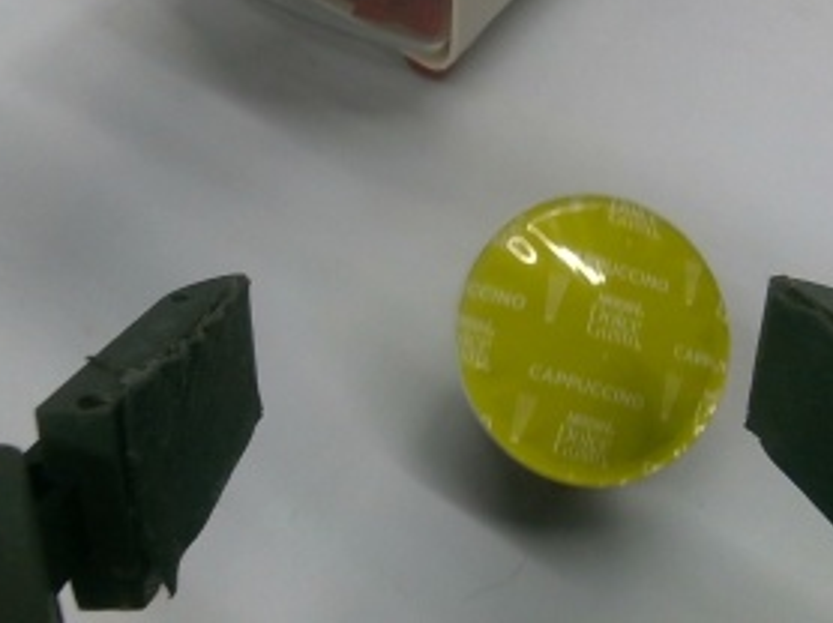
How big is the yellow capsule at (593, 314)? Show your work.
Physical size: about 5.4 cm
Edges: (593, 196), (593, 486)
Size in pixels = 486 - 196 = 290 px
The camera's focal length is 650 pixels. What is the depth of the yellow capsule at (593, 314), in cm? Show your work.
Depth = focal length * physical size / size in pixels = 650 * 5.4 / 290 = 12.1 cm
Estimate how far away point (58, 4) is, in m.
0.222
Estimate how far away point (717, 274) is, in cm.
16.8
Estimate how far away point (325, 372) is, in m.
0.154
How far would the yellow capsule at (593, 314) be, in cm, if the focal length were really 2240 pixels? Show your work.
Depth = focal length * physical size / size in pixels = 2240 * 5.4 / 290 = 41.7 cm
